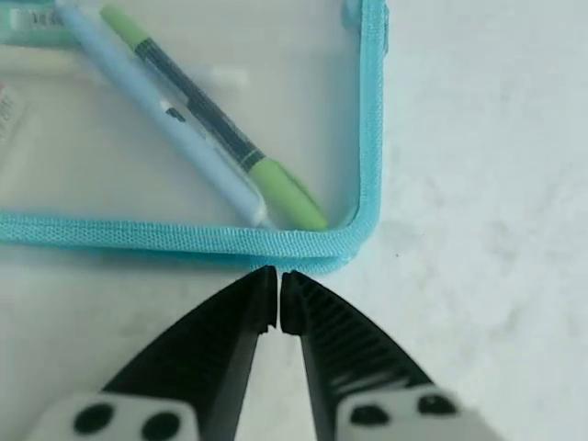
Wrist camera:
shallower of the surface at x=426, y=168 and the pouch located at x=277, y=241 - the pouch located at x=277, y=241
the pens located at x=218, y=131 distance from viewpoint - 19.3 cm
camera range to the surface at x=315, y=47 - 23.2 cm
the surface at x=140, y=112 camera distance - 20.8 cm
